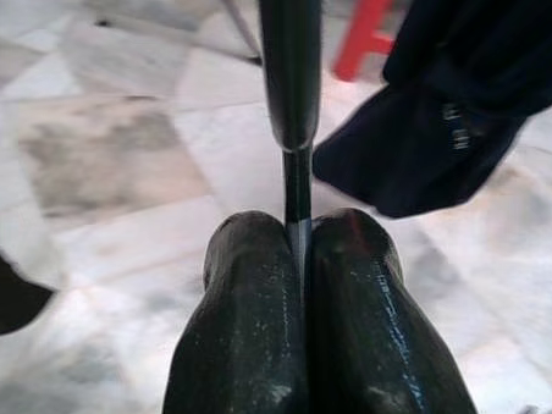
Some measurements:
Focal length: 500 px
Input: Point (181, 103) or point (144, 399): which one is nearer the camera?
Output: Point (144, 399)
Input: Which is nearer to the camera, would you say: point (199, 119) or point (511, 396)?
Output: Point (511, 396)
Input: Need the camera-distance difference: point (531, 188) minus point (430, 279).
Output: ~14.9 cm
